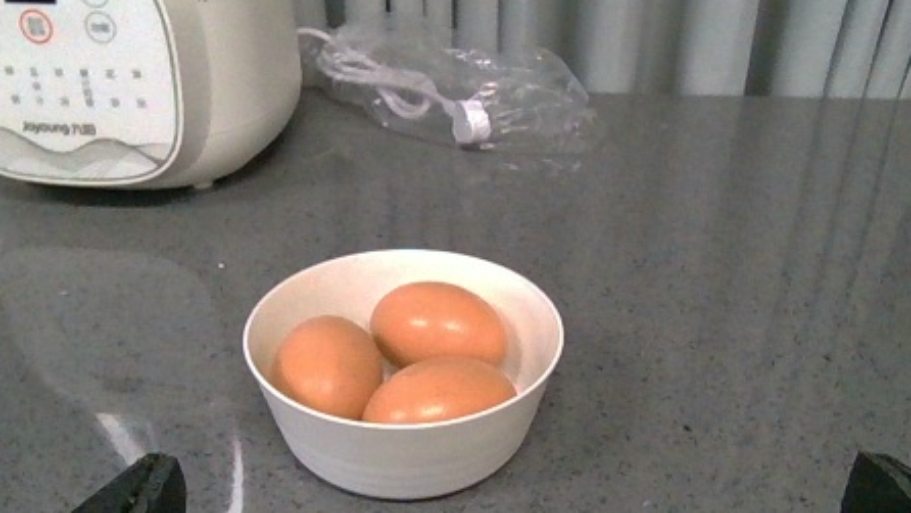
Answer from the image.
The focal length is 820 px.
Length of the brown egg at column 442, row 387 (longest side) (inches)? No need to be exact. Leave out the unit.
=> 2
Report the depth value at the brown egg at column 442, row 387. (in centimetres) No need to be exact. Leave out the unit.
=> 28
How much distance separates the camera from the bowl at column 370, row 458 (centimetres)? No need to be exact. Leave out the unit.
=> 27
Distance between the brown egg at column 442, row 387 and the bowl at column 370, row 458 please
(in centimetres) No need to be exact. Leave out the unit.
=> 3
